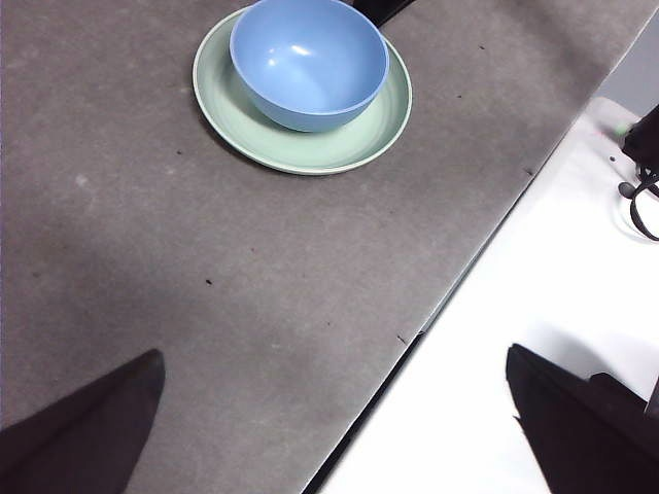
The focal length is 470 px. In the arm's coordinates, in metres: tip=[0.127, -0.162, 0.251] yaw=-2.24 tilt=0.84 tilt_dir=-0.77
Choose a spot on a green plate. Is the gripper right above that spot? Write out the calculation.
Green plate: pixel (323, 153)
Spot straight below the gripper: (301, 441)
Offset right in the image ≈ 0.012 m
Offset up in the image ≈ 0.243 m
Image right, in the arm's axes = (cos(yaw), sin(yaw)) = (cos(-2.24), sin(-2.24)) = (-0.620, -0.784)
Image up, in the arm's axes = (-sin(yaw), cos(yaw)) = (0.784, -0.620)
Move = offset right × image right + offset up × image up = 0.012 × (-0.620, -0.784) + 0.243 × (0.784, -0.620) = (0.183, -0.160) m
Target = tip + move = (0.127, -0.162) + (0.183, -0.160) = (0.310, -0.322) m
Distance to move = √(0.183² + (-0.160)²) = 0.243 m
Lined up (within 0.02 m)? 0.243 ≥ 0.02, so no
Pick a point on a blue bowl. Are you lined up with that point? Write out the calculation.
Blue bowl: pixel (310, 59)
Spot straight below the gripper: (301, 441)
Offset right in the image ≈ -0.004 m
Offset up in the image ≈ 0.347 m
Image right, in the arm's axes = (cos(yaw), sin(yaw)) = (cos(-2.24), sin(-2.24)) = (-0.620, -0.784)
Image up, in the arm's axes = (-sin(yaw), cos(yaw)) = (0.784, -0.620)
Move = offset right × image right + offset up × image up = -0.004 × (-0.620, -0.784) + 0.347 × (0.784, -0.620) = (0.275, -0.212) m
Target = tip + move = (0.127, -0.162) + (0.275, -0.212) = (0.402, -0.374) m
Distance to move = √(0.275² + (-0.212)²) = 0.347 m
Lined up (within 0.02 m)? 0.347 ≥ 0.02, so no
